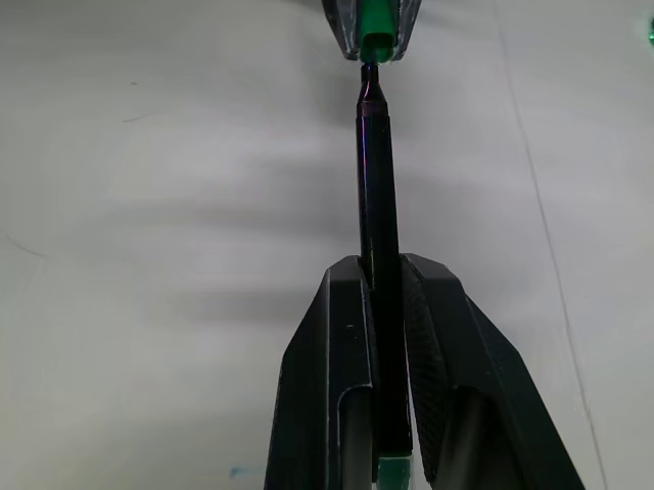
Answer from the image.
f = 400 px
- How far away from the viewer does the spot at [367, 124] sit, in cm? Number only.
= 10.4
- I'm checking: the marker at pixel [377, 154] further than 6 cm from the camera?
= Yes
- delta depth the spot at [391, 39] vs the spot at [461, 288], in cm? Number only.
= 3.3
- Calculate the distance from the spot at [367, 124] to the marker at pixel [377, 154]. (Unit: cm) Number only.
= 0.9
